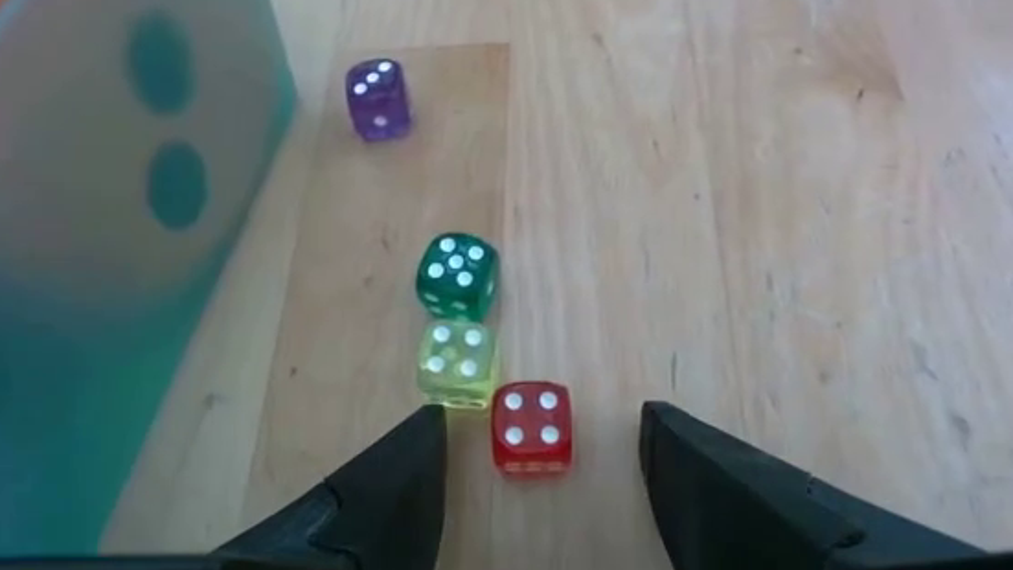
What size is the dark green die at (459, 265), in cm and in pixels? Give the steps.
Physical size ≈ 1.6 cm
Edge pixels: (452, 319), (463, 235)
Apparent size = √((463 - 452)² + (319 - 235)²) = 85 px
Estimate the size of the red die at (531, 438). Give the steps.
Physical size ≈ 1.6 cm
Edge pixels: (531, 381), (531, 473)
Apparent size = 473 - 381 = 92 px
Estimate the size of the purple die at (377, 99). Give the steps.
Physical size ≈ 1.7 cm
Edge pixels: (370, 62), (385, 138)
Apparent size = √((385 - 370)² + (138 - 62)²) = 77 px
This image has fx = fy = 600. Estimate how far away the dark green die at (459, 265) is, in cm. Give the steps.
Depth = focal length × physical size / apparent size = 600 × 1.6 / 85 = 11.3 cm
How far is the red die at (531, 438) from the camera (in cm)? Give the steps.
Depth = focal length × physical size / apparent size = 600 × 1.6 / 92 = 10.4 cm
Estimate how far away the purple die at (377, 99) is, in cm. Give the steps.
Depth = focal length × physical size / apparent size = 600 × 1.7 / 77 = 13.2 cm
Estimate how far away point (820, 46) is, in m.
0.14
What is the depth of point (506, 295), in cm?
12.5
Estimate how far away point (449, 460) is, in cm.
11.2
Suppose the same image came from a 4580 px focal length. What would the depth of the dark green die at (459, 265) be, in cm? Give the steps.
Depth = focal length × physical size / apparent size = 4580 × 1.6 / 85 = 86.2 cm
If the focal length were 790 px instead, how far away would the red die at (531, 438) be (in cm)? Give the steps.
Depth = focal length × physical size / apparent size = 790 × 1.6 / 92 = 13.7 cm
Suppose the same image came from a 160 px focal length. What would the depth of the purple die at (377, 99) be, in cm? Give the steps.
Depth = focal length × physical size / apparent size = 160 × 1.7 / 77 = 3.5 cm
